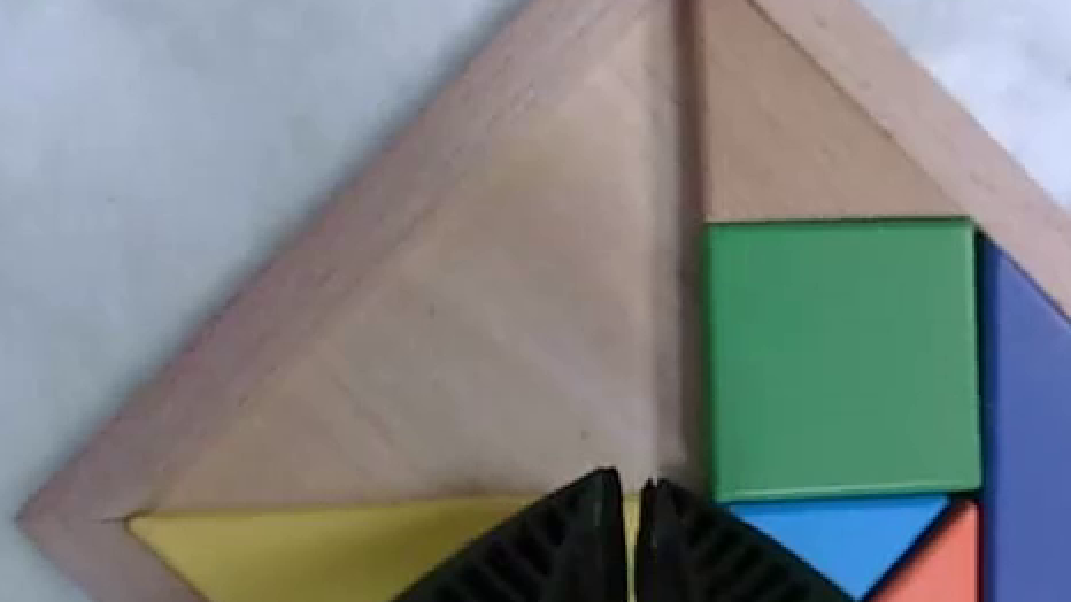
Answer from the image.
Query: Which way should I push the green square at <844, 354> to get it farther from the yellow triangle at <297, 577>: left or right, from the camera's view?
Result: right
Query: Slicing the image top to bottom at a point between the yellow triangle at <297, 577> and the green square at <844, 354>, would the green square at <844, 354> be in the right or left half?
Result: right
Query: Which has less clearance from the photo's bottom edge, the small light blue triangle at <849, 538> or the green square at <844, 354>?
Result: the small light blue triangle
